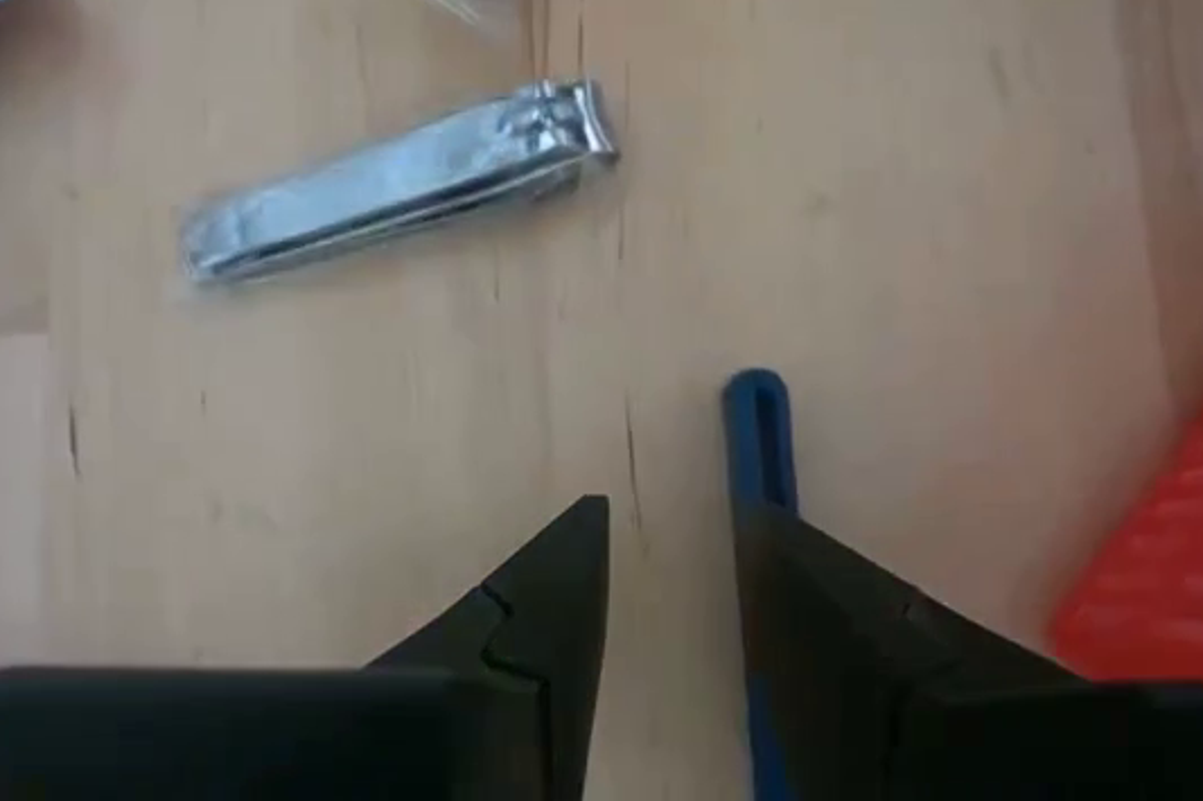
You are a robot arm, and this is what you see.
(1) How big is the metal nail clipper located at <400, 181> along its longest side?
Solution: 3.1 inches.
(2) Set the gripper width for the metal nail clipper located at <400, 181>: how wide is it?
Solution: 0.6 inches.
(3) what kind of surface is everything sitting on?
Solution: light wooden surface
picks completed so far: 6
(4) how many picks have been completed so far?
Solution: 6 picks have been completed so far.
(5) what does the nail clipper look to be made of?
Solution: It looks like it's made of shiny metal.
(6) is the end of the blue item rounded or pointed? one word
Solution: Rounded
